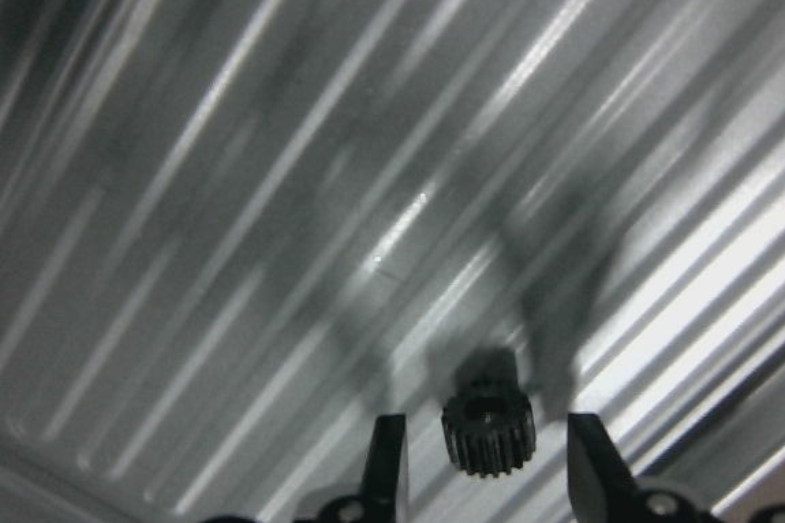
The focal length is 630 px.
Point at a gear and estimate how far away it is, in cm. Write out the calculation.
Position in the image: (486, 418)
Endpoints: (480, 379), (496, 475)
Size in pixels = sqrt((496 - 480)^2 + (475 - 379)^2) = 97 px
Actual size ≈ 2.3 cm
Distance from the camera = focal length * actual size / size in pixels = 630 * 2.3 / 97 = 14.9 cm
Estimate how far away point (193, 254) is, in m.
0.15
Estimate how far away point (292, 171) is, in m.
0.14
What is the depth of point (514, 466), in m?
0.15
